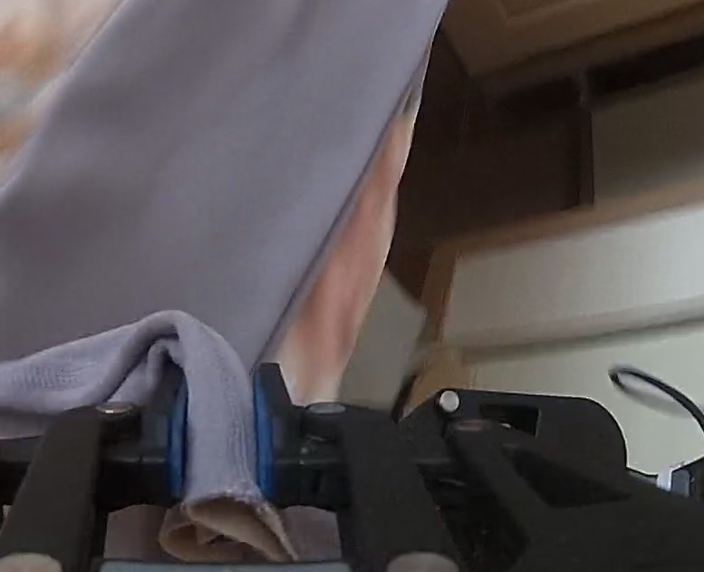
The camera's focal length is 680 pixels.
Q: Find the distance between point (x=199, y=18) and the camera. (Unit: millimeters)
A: Point (x=199, y=18) sits about 313 mm away.
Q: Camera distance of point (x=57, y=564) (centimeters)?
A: It's roughly 6.1 cm from the lens.
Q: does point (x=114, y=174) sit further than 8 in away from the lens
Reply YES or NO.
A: YES
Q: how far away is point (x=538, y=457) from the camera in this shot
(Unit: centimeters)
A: Its depth is about 9.1 cm.
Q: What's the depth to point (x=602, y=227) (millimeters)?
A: 1440 mm.
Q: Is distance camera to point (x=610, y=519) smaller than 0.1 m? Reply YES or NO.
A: YES
